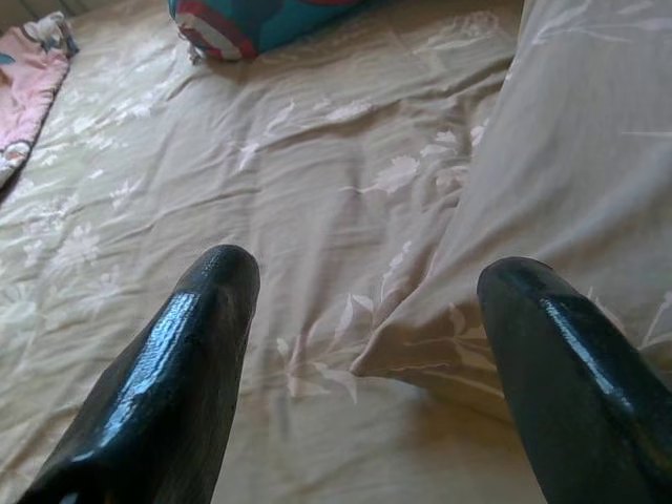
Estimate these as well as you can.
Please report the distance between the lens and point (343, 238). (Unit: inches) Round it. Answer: 18
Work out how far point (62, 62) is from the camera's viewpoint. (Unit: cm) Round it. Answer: 94
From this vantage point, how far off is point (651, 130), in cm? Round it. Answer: 32
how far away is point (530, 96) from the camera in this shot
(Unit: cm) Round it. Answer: 40
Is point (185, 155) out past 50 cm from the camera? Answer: yep
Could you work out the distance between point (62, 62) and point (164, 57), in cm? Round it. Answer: 27
